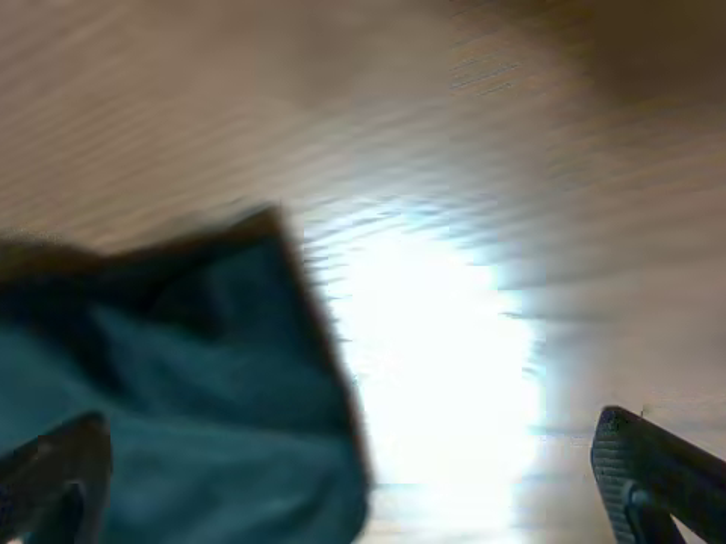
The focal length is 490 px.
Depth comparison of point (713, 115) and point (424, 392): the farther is point (424, 392).
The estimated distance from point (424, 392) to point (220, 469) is 4.2 inches.
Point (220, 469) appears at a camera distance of 8.9 inches.
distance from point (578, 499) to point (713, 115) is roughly 6.0 inches
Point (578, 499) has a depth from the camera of 8.1 inches.
